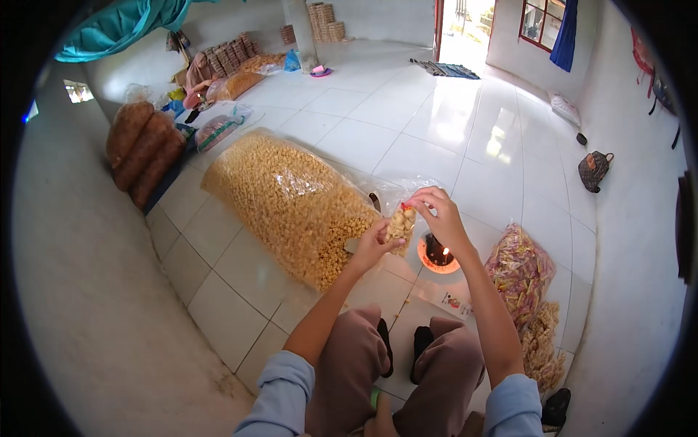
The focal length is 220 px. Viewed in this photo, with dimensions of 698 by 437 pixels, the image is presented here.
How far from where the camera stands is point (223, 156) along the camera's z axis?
85.4cm

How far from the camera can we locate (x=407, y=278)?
2.596ft

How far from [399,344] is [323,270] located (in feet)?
1.227

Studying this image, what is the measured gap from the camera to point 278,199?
782 mm

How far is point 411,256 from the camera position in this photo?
81.7cm

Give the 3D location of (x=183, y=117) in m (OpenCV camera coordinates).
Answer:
(-2.104, -1.364, 1.930)

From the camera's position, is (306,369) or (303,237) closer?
(306,369)

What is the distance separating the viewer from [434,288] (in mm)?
753

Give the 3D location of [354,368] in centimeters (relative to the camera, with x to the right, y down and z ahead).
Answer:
(0.3, 24.6, 33.2)

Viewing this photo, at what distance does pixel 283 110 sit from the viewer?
1488 millimetres

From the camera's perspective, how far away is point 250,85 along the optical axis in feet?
6.262

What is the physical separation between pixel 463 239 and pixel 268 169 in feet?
2.351

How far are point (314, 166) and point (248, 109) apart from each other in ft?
4.324

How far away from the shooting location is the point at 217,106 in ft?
6.073

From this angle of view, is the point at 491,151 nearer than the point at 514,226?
No

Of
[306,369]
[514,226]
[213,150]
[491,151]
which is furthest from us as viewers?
[491,151]

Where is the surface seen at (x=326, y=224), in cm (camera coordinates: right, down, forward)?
(-9.7, -0.9, 83.3)

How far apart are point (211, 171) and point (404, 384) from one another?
1175 millimetres

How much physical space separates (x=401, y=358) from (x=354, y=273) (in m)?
0.448

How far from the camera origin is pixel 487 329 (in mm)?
263

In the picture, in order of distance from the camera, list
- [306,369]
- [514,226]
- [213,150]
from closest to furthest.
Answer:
1. [306,369]
2. [514,226]
3. [213,150]

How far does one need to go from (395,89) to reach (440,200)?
159.2 centimetres

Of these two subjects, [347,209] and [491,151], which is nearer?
[347,209]
